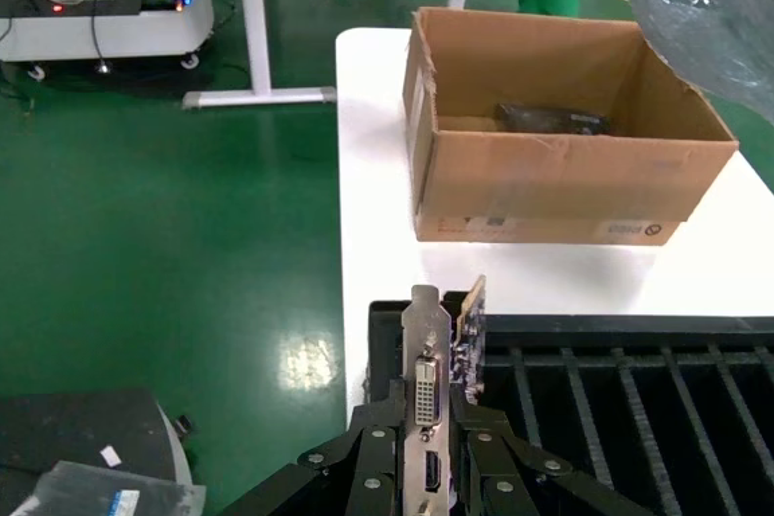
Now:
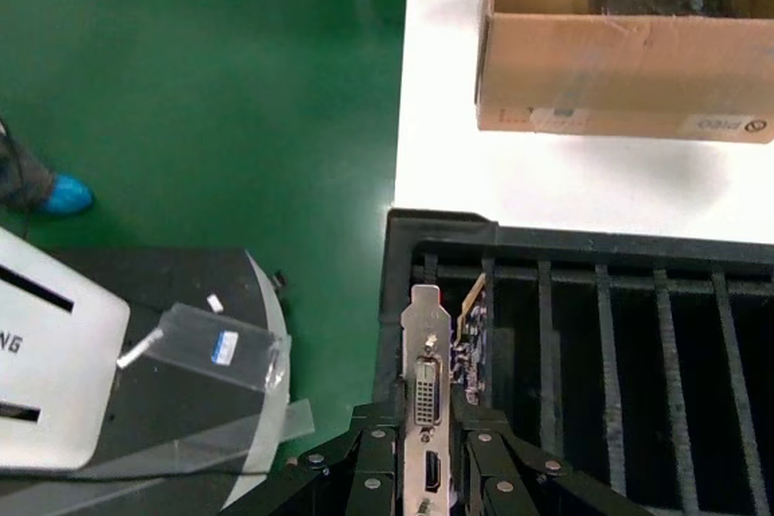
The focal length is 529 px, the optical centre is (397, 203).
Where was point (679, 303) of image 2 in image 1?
[639, 377]
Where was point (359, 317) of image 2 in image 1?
[275, 462]
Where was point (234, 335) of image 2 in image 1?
[134, 493]
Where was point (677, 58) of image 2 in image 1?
[591, 170]
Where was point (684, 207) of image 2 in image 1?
[609, 303]
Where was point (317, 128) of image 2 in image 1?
[225, 259]
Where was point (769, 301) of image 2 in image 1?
[710, 369]
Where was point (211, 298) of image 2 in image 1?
[106, 451]
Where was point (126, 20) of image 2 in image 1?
[13, 151]
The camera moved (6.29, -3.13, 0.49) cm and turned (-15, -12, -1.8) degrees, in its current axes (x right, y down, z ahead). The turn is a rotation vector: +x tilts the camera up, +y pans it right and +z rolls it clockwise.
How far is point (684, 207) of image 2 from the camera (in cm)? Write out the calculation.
Same point in image 1: (609, 303)
Lens distortion: small
With the camera's turn undone = (609, 303) rotated by (15, 12, 1.8) degrees = (745, 175)
Disparity in x = 745 - 684 = 61 px
Pixels from centre = 745 - 397 = 348 px
Depth = (focal length * move right - pixels from centre * move ahead) / disparity = (529 * 6.29 - 348 * 0.49) / 61 = (3327.41 - 170.52) / 61 = 3156.89 / 61 = 51.8 cm
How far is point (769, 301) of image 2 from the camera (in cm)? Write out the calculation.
Same point in image 1: (710, 369)
Lens distortion: small
With the camera's turn undone = (710, 369) rotated by (15, 12, 1.8) degrees = (856, 252)
Disparity in x = 856 - 769 = 87 px
Pixels from centre = 856 - 397 = 459 px
Depth = (focal length * move right - pixels from centre * move ahead) / disparity = (529 * 6.29 - 459 * 0.49) / 87 = (3327.41 - 224.91) / 87 = 3102.5 / 87 = 35.7 cm
